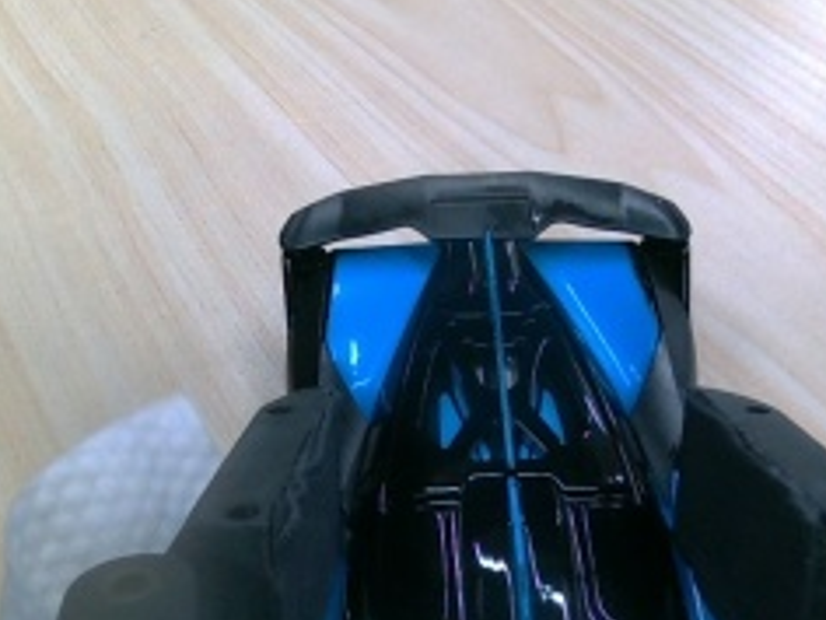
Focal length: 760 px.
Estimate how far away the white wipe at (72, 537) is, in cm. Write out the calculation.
Actual size: about 4.3 cm
Opposite edges: (2, 598), (201, 426)
Apparent size = sqrt((201 - 2)^2 + (598 - 426)^2) = 263 px
Distance = focal length * actual size / apparent size = 760 * 4.3 / 263 = 12.4 cm
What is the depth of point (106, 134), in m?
0.193
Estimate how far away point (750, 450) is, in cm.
7.7
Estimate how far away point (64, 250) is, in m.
0.172
